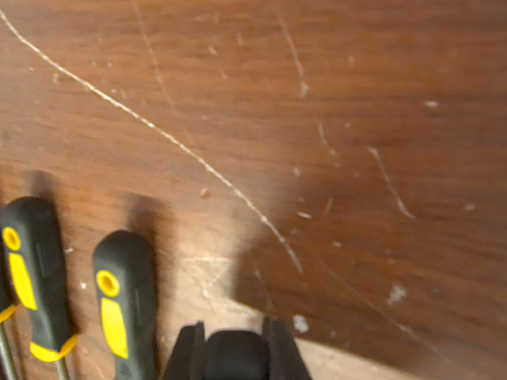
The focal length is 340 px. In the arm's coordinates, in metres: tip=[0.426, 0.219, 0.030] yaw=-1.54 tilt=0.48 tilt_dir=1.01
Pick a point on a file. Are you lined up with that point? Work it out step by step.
File: at (235, 375)
Going straight down, the gripper lands at: (247, 320)
Error right in the image: about 0.007 m (measured parallel to the ground, though from here the point appears left of the landing spot)
Error up in the image: about 0.011 m (measured parallel to the ground, though from here the point appears below the landing spot)
Image right, in the arm's axes = (cos(yaw), sin(yaw)) = (cos(-1.54), sin(-1.54)) = (0.031, -1.000)
Image up, in the arm's axes = (-sin(yaw), cos(yaw)) = (1.000, 0.031)
Move = error right * image right + error up * image up = 0.007 * (0.031, -1.000) + 0.011 * (1.000, 0.031) = (0.011, -0.007) m
Target = tip + move = (0.426, 0.219) + (0.011, -0.007) = (0.437, 0.212) m
Length of the move = sqrt(0.011^2 + (-0.007)^2) = 0.013 m
Lined up (within 0.02 m)? 0.013 < 0.02, so yes
